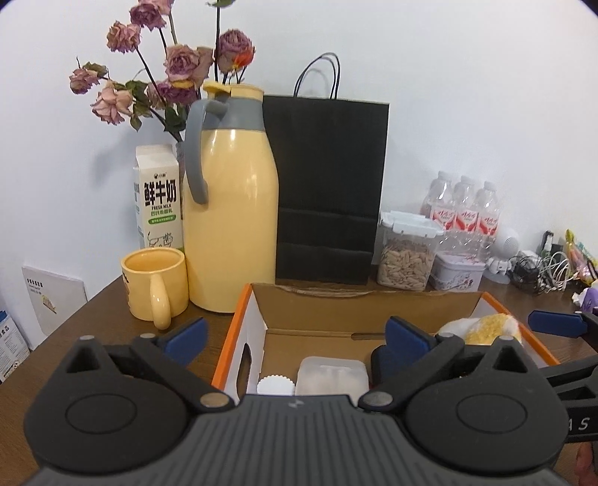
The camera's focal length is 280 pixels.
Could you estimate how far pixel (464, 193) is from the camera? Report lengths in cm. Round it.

53 cm

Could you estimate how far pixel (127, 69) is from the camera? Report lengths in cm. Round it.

49 cm

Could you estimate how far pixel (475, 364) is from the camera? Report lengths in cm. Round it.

8 cm

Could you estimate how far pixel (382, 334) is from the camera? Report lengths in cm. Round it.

35 cm

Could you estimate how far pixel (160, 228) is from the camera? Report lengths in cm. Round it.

44 cm

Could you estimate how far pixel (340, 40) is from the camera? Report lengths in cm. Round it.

46 cm

